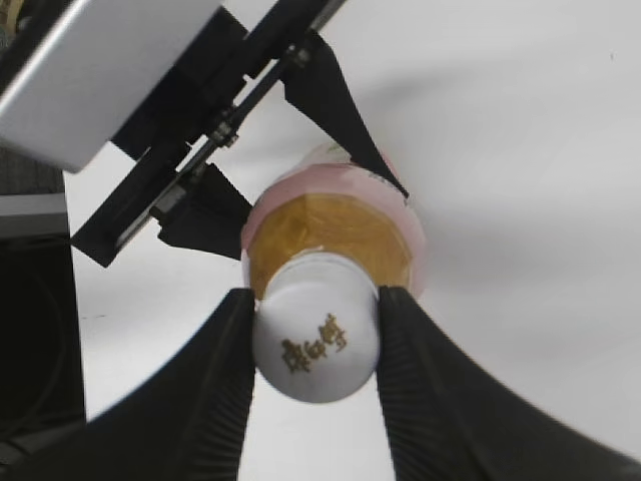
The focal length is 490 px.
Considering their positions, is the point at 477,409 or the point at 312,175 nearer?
the point at 477,409

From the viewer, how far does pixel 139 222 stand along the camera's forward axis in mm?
213

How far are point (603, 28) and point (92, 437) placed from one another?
409 millimetres

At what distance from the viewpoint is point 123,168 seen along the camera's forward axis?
36.5 centimetres

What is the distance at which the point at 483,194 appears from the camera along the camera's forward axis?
1.097 feet

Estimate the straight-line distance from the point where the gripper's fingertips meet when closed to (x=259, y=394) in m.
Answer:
0.228

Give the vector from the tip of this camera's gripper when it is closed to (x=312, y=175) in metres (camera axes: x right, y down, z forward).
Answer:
(-0.002, -0.041, 0.043)

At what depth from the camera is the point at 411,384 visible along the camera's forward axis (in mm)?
86

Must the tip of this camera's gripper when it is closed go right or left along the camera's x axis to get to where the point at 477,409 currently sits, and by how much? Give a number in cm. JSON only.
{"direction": "right", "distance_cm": 2.3}

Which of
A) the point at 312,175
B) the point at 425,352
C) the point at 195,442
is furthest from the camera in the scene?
the point at 312,175

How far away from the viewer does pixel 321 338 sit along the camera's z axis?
115 mm

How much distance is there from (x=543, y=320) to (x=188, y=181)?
0.237 m

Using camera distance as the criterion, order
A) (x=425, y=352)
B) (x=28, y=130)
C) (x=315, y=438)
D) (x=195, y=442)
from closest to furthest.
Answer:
(x=195, y=442) → (x=425, y=352) → (x=28, y=130) → (x=315, y=438)

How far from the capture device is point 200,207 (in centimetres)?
20.6

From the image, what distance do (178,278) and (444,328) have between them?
18.0cm

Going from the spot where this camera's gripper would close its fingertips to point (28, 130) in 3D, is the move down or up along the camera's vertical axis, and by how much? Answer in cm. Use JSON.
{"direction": "up", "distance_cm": 4.6}

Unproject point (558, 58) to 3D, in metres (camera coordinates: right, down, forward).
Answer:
(0.168, -0.117, 0.354)

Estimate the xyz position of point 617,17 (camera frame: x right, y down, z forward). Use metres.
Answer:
(0.213, -0.148, 0.358)

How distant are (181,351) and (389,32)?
1.085 ft

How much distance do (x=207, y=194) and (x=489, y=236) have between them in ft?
0.654

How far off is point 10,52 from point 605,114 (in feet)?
1.168

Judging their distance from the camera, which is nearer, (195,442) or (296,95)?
(195,442)

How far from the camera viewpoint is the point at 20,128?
0.112m

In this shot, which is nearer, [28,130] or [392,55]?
[28,130]

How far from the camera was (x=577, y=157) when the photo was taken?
338mm

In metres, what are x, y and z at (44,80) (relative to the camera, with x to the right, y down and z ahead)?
(-0.061, -0.031, 0.109)

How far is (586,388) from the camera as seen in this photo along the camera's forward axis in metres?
0.305
